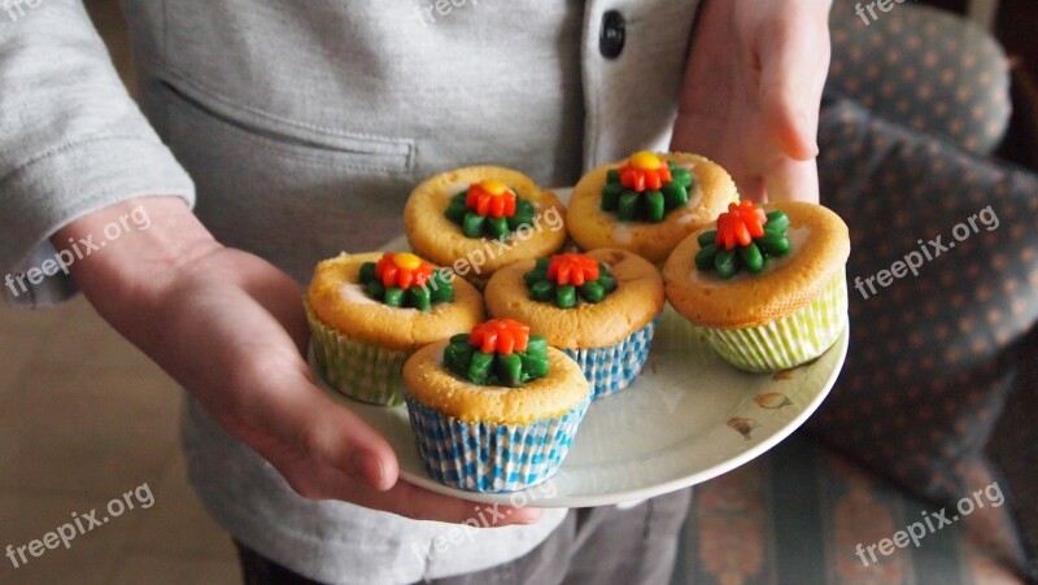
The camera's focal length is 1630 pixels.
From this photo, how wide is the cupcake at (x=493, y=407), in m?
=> 0.064m or so.
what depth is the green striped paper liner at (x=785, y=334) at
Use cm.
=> About 60.6cm.
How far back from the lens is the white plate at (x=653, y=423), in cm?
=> I'd estimate 60.4cm.
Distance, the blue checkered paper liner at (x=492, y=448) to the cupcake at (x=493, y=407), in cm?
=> 1.4cm
